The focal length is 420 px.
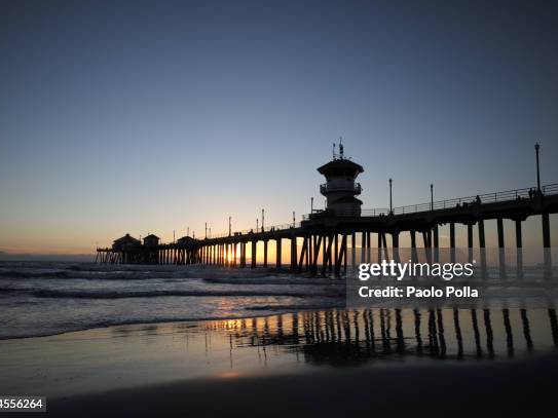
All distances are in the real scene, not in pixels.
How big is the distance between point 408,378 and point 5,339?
962cm

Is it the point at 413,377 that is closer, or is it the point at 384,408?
the point at 384,408

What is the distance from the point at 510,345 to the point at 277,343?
194 inches

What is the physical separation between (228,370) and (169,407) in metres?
1.97

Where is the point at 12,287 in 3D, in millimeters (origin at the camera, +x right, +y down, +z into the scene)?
(-17808, 5244, 28802)

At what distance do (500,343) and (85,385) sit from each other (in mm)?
8066

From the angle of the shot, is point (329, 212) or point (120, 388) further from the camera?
point (329, 212)

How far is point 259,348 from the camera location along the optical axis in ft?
29.4

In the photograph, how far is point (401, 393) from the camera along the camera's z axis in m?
5.44

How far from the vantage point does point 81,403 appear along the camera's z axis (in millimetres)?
5487

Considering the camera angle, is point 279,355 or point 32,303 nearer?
point 279,355

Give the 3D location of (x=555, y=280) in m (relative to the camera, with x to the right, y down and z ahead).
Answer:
(17.75, 4.63, 26.71)

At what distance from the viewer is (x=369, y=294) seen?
24.8 meters

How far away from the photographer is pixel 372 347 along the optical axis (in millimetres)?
8868

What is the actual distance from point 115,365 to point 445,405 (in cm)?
559

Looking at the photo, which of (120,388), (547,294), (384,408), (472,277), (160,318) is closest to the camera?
(384,408)

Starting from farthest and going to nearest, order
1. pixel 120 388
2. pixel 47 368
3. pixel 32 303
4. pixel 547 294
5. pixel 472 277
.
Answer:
pixel 472 277, pixel 547 294, pixel 32 303, pixel 47 368, pixel 120 388

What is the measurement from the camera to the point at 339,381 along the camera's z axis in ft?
20.1

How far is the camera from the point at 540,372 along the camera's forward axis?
6.43 m

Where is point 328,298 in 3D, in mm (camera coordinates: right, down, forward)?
(2577, 4670, 21991)

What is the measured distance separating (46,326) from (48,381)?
6901 mm

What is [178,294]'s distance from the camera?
78.1 ft

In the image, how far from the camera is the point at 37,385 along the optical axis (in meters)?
6.36
